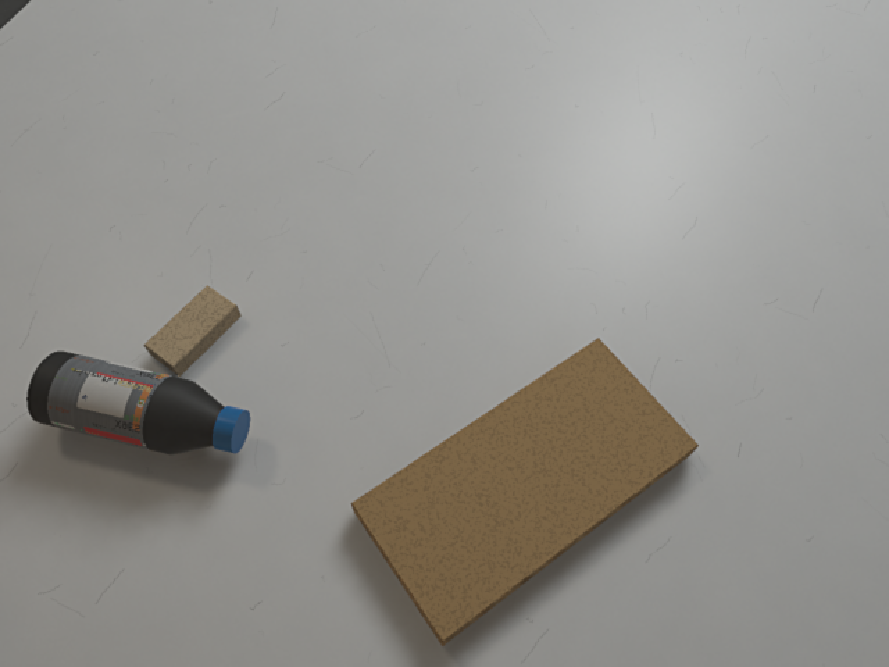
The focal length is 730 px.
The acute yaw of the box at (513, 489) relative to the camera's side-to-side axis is 36 deg.
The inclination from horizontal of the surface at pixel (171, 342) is 0 deg.
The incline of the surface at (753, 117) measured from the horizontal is 0 deg.
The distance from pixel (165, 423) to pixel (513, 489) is 22.8 cm.
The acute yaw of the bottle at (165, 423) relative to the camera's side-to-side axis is 14 deg.
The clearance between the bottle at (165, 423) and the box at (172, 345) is 1.3 cm.
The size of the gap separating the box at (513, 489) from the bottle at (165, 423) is 8.6 cm.
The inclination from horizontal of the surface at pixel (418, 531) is 0 deg.
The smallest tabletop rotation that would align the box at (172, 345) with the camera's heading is 35 deg.
